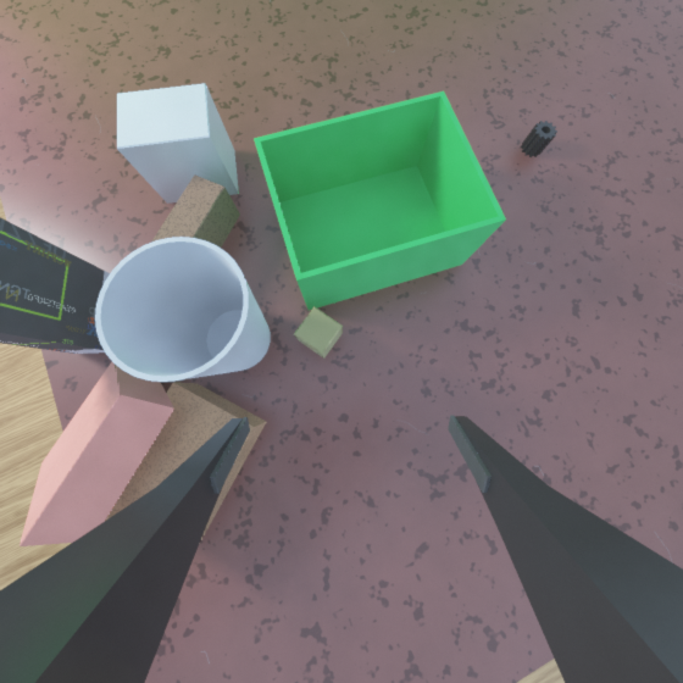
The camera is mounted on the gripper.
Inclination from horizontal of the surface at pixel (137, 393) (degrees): 89
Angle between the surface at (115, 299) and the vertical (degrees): 8
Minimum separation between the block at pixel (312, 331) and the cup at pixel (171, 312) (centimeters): 2.3
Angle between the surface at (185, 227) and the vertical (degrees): 90
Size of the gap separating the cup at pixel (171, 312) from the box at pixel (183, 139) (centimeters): 11.5
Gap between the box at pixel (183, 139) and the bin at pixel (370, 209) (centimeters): 3.9
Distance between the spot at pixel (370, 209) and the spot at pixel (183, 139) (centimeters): 16.9
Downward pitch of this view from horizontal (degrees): 79
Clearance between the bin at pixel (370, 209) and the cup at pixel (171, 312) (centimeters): 3.1
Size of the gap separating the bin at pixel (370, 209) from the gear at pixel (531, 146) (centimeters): 11.5
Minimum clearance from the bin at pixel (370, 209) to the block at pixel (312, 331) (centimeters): 0.8
